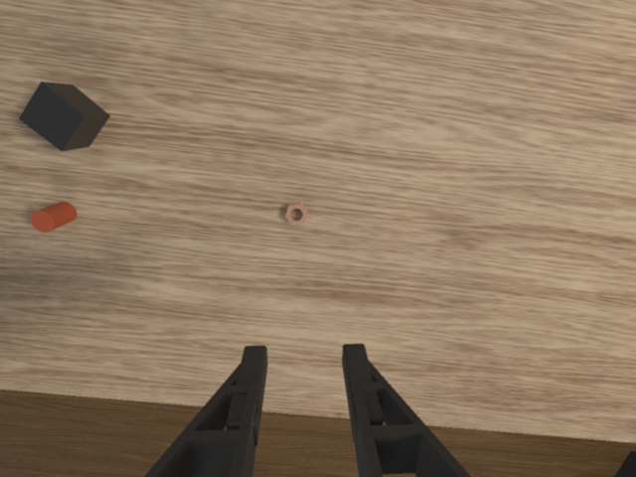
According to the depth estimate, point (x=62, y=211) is 26.6 cm from the camera.
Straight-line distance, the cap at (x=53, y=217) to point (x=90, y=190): 3.3 cm.
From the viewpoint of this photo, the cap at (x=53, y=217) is 25.6 cm away.
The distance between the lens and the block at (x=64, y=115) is 22.5 cm.
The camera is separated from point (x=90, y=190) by 27.5 cm.
